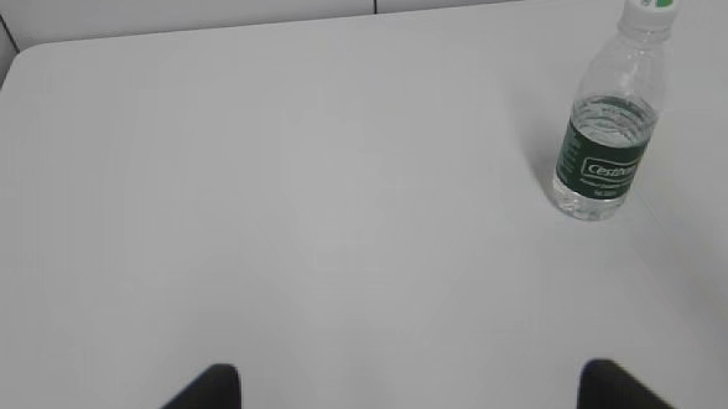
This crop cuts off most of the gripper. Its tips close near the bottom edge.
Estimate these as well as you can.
Query: In which direction and by how much should the end effector translate sideways to align with the bottle (cm)? Return JSON. Positive means left.
Result: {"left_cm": -14.3}
Query: Give me the range from the camera to the bottle. (in cm) Return JSON.
Result: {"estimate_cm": 42.1}
